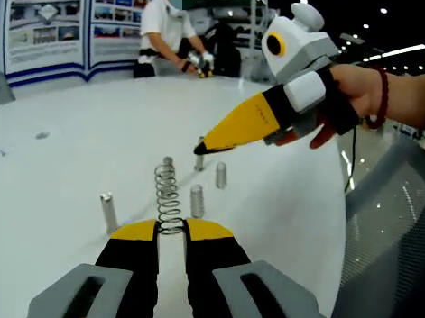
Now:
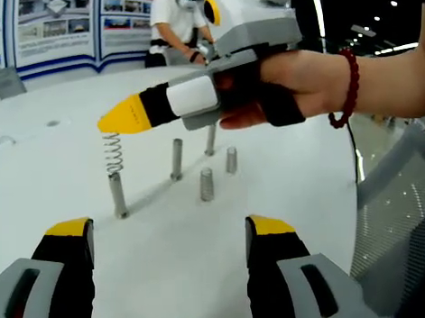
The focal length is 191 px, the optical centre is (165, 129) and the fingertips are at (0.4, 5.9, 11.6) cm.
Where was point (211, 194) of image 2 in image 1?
[201, 210]
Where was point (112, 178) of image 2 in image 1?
[104, 199]
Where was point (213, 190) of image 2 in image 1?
[204, 207]
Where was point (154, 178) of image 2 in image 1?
[144, 197]
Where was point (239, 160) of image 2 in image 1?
[228, 176]
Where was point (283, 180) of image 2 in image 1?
[272, 195]
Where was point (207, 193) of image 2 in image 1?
[198, 210]
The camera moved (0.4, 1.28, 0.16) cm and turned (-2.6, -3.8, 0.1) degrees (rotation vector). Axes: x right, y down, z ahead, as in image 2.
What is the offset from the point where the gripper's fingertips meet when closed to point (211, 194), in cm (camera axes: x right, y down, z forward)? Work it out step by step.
Same point in image 1: (201, 210)
Lens distortion: small
Corrected for the turn = (201, 210) rotated by (2.6, 3.8, -0.1) degrees = (214, 201)
Parallax in y = 201 - 194 = 7 px, too small to triangulate
Depth ≈ 21.9 cm
Right of the camera ≈ 5.6 cm
Down from the camera ≈ 7.8 cm
From the fingertips = (right, down, depth) - fingertips = (5.6, 7.8, 21.9) - (0.4, 5.9, 11.6) = (5.2, 1.9, 10.3) cm
Would the fingertips close on that exact spot? no
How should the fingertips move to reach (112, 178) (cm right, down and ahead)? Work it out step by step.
Same point in image 1: (104, 199)
Lens distortion: too large to triangulate
Depth ≈ 16.8 cm
Right of the camera ≈ -4.9 cm
Down from the camera ≈ 4.5 cm
From the fingertips = (right, down, depth) - fingertips = (-4.9, 4.5, 16.8) - (0.4, 5.9, 11.6) = (-5.3, -1.4, 5.2) cm
Would the fingertips close on that exact spot? no
